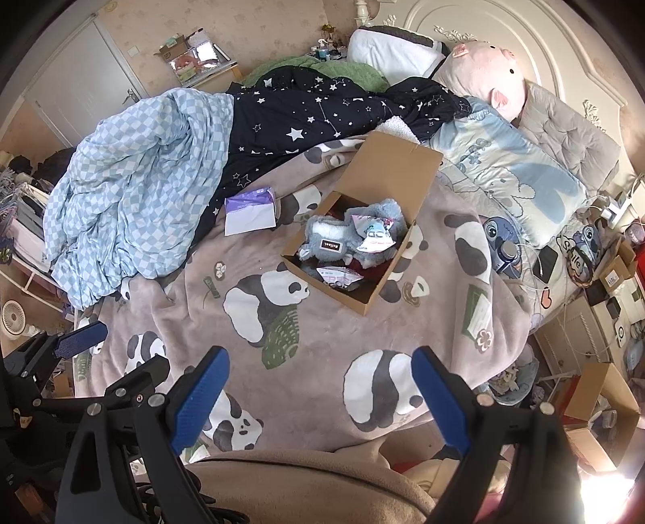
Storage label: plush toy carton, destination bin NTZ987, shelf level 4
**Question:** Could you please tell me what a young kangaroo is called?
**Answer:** A young kangaroo is called a joey.

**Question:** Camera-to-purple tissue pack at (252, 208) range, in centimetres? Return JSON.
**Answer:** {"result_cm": 66}

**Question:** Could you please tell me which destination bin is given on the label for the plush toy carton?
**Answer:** Bin NTZ987

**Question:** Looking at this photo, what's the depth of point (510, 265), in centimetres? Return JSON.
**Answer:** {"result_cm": 53}

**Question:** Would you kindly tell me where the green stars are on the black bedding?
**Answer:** The stars are white, not green

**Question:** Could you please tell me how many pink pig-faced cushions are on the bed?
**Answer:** There is one pink pig-faced cushion on the bed.

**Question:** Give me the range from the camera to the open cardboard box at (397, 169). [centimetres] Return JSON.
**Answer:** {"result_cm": 61}

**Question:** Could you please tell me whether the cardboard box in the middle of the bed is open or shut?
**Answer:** It is open

